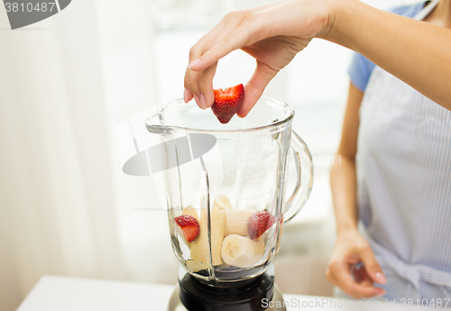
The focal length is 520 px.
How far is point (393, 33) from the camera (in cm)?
50.5
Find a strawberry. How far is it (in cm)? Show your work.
Location: (227, 102)
Endpoints: (217, 119), (239, 84)
Size in the image = sqrt((239 - 217)**2 + (119 - 84)**2) = 41 px
Real size ~ 4.1 cm
Distance = focal length * real size / size in the image = 520 * 4.1 / 41 = 52.0 cm
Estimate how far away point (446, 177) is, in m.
0.709
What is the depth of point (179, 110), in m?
0.557
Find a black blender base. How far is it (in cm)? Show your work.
Location: (181, 307)
Endpoints: (169, 303), (282, 301)
Size in the image = sqrt((282 - 169)**2 + (303 - 301)**2) = 113 px
Real size ~ 12.2 cm
Distance = focal length * real size / size in the image = 520 * 12.2 / 113 = 56.1 cm
